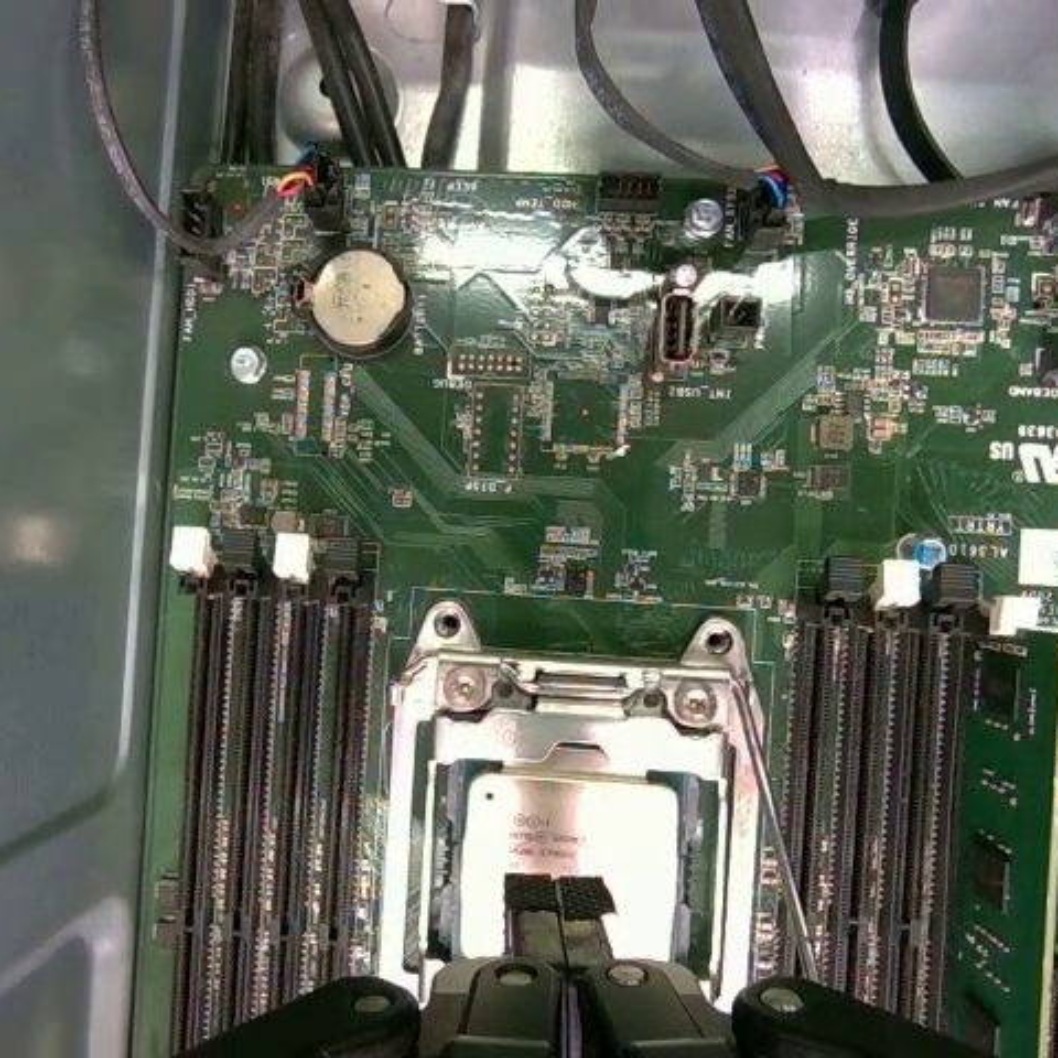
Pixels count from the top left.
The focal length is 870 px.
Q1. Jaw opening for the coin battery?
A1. 0.021 m.

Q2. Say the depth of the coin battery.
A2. 0.179 m.

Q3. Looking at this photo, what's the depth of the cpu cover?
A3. 0.175 m.

